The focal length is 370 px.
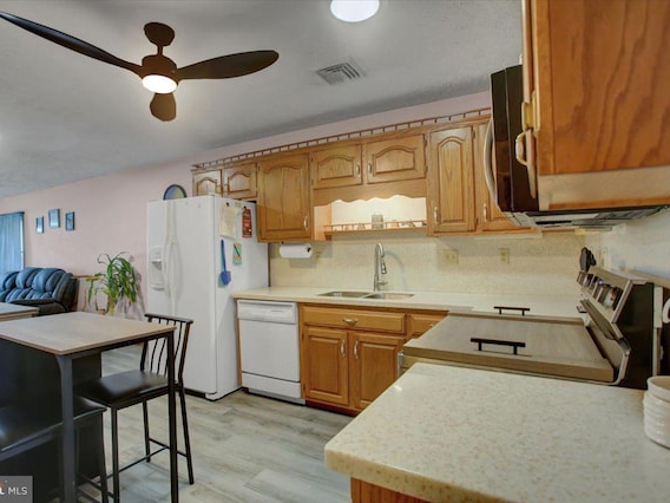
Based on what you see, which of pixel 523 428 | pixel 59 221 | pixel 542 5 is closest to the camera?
pixel 542 5

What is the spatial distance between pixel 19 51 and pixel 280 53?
1491 mm

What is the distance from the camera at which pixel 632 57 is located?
1.56 feet

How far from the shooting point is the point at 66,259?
6.05 meters

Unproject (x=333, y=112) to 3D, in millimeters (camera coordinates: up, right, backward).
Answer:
(1205, -17, -3176)

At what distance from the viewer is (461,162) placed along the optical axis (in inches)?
103

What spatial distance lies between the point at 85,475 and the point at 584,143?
264 centimetres

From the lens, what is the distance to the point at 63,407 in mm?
1469

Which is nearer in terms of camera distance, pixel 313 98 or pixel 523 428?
pixel 523 428

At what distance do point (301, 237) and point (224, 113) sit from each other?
1.24 metres

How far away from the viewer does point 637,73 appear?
473 mm

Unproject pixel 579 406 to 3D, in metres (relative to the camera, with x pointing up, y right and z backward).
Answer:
(-0.35, 0.55, -0.83)

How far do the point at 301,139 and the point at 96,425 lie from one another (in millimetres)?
2810

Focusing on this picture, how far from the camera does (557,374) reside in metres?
1.03

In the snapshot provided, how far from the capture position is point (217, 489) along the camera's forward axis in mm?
1960

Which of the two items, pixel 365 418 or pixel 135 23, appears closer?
pixel 365 418

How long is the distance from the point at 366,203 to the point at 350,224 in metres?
0.24

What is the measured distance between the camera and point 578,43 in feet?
1.60

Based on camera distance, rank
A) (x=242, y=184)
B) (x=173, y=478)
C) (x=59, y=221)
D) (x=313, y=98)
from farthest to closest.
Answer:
(x=59, y=221) → (x=242, y=184) → (x=313, y=98) → (x=173, y=478)

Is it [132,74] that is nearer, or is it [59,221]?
[132,74]

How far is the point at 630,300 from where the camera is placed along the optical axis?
94cm

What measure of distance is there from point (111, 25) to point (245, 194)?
1.82m

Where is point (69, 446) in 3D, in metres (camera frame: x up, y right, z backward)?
(-0.80, -1.09, -1.47)
